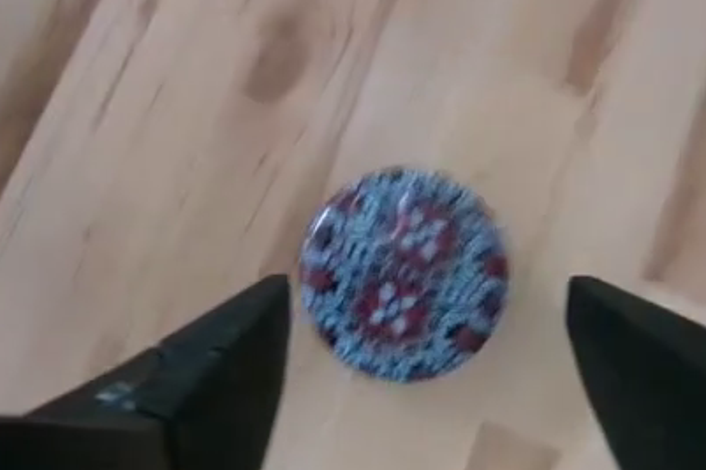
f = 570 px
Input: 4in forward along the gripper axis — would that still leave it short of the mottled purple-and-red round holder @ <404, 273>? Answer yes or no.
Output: No
